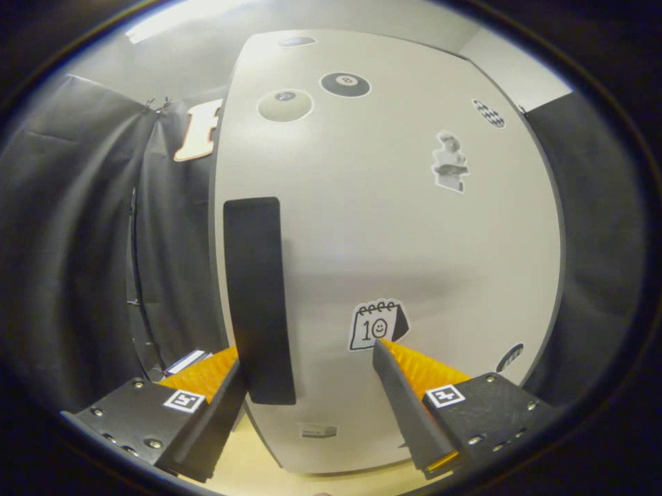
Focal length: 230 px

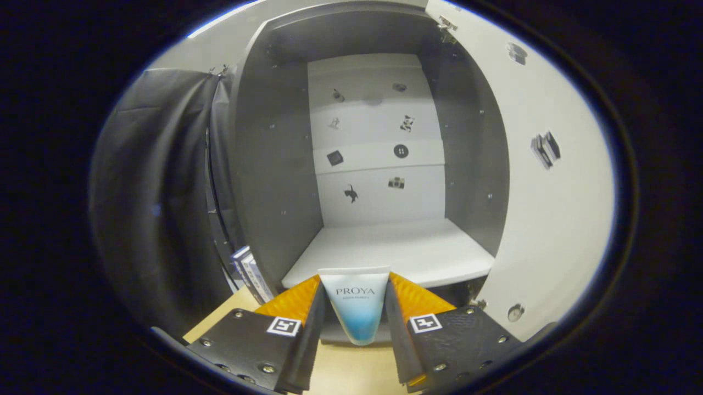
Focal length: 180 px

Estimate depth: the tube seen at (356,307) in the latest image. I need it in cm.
I'd estimate 12.2 cm.
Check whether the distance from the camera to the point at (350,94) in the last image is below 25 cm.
no
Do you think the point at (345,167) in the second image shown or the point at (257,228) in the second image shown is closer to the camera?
It looks like the point at (257,228) in the second image shown is nearer.
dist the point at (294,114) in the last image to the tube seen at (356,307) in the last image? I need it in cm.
Around 41.4 cm.
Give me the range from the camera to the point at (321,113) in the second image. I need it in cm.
Depth: 43.6 cm.
